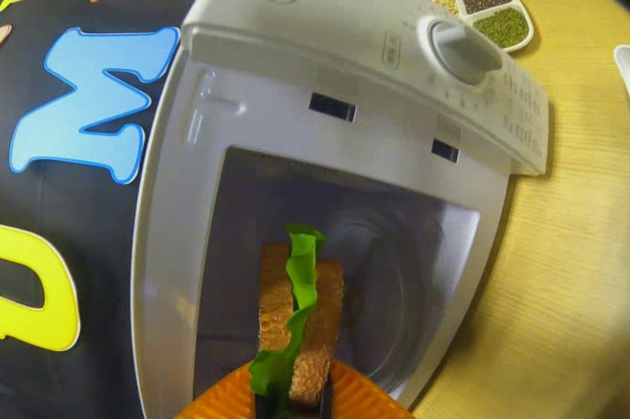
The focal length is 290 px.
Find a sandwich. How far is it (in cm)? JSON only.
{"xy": [299, 277], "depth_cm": 11.2}
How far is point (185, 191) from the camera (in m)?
0.108
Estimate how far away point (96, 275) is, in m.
0.439
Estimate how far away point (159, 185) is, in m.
0.104
